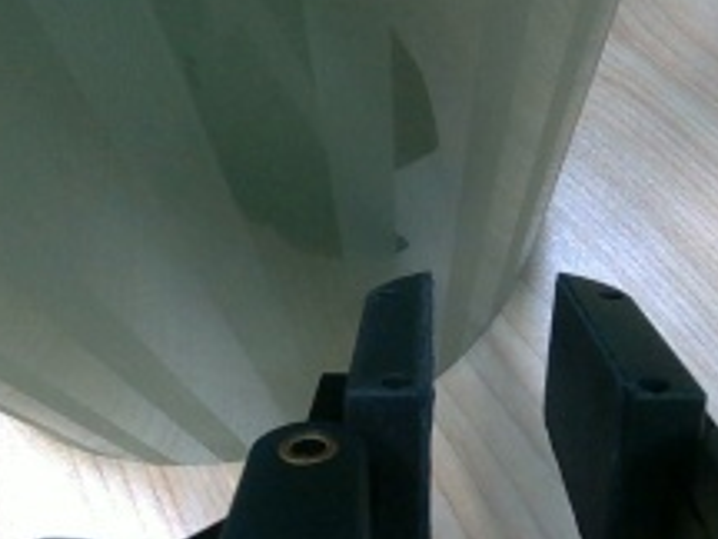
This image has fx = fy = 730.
[INFO] the surface at (716, 54) or the bin at pixel (134, 171) in front: The bin at pixel (134, 171).
[INFO] the surface at (247, 400) or the surface at (101, 74) in front: The surface at (101, 74).
[INFO] the surface at (264, 474) depth (from camera): 68 mm.
[INFO] the surface at (48, 4) depth from viewpoint: 66 mm.
[INFO] Euclidean the surface at (101, 74)–the bin at pixel (134, 171): 13 mm.
[INFO] the surface at (1, 111) z distance from camera: 71 mm.
[INFO] camera depth of the surface at (390, 414): 74 mm.
